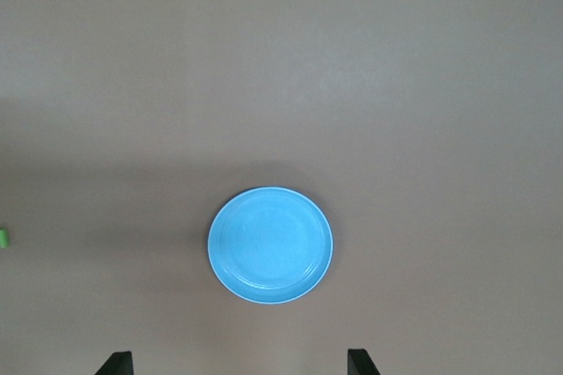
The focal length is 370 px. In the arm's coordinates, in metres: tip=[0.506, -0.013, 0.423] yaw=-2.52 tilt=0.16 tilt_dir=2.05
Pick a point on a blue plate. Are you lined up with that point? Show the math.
Blue plate: at (269, 239)
Going straight down, the gripper lands at: (260, 189)
Gap right in the image ≈ 0.012 m
Gap up in the image ≈ -0.086 m
Image right, in the arm's axes = (cos(yaw), sin(yaw)) = (cos(-2.52), sin(-2.52)) = (-0.813, -0.582)
Image up, in the arm's axes = (-sin(yaw), cos(yaw)) = (0.582, -0.813)
Move = gap right × image right + gap up × image up = 0.012 × (-0.813, -0.582) + (-0.086) × (0.582, -0.813) = (-0.060, 0.063) m
Target = tip + move = (0.506, -0.013) + (-0.060, 0.063) = (0.446, 0.050) m
Distance to move = √((-0.060)² + 0.063²) = 0.087 m
Lined up (within 0.02 m)? 0.087 ≥ 0.02, so no
